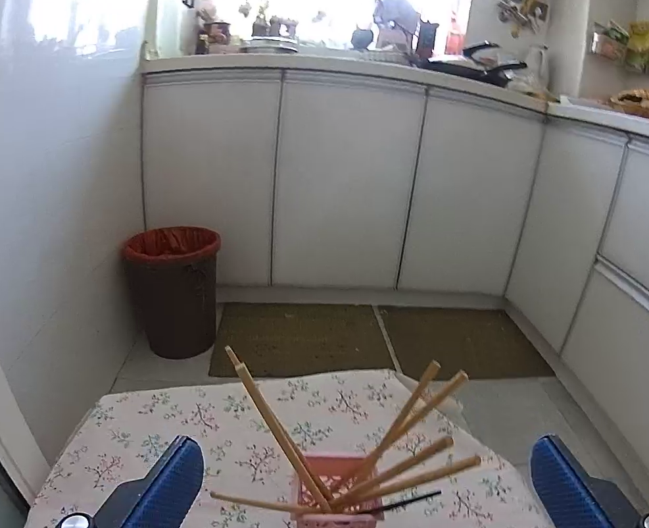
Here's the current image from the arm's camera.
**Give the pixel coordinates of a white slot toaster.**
I can't answer that: there isn't a white slot toaster in the photo.

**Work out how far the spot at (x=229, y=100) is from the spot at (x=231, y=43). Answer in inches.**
23.8 inches

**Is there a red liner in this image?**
Yes

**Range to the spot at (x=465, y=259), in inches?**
50.7 inches

